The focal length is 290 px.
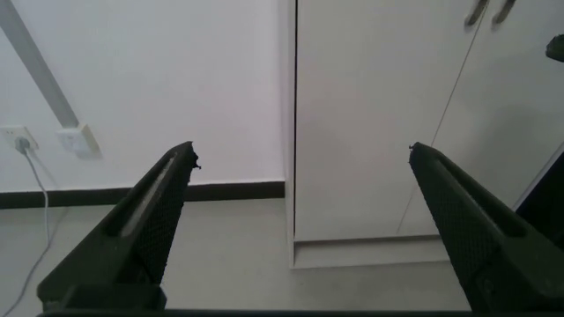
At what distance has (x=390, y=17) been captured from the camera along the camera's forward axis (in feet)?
1.299

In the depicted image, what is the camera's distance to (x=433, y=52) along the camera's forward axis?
43.1cm

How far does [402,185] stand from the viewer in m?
0.613

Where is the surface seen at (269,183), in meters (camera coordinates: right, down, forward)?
(-0.036, 0.073, 0.951)

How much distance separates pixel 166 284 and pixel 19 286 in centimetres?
41.0

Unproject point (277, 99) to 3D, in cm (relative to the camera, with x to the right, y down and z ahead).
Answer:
(-0.8, -16.2, 75.2)

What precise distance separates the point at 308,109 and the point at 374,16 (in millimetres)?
165

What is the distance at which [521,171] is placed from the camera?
0.591 metres

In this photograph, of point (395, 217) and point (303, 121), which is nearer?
point (303, 121)

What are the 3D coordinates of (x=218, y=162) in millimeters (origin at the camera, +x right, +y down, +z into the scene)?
(-191, 3, 895)

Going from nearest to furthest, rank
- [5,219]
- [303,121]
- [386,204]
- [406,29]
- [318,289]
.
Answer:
1. [406,29]
2. [303,121]
3. [386,204]
4. [318,289]
5. [5,219]

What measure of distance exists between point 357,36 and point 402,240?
67.2 centimetres

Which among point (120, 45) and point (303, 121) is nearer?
point (303, 121)

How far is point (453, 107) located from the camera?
0.493 meters

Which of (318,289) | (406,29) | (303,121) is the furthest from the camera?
(318,289)

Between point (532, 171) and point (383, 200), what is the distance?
1.023 ft

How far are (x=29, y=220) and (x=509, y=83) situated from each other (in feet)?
4.385

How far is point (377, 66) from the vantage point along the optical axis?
1.443 feet

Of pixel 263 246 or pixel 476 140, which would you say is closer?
pixel 476 140

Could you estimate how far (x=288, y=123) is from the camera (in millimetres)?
484

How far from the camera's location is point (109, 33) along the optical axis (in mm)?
659

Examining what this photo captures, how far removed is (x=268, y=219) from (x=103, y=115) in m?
0.567

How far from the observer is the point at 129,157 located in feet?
2.846
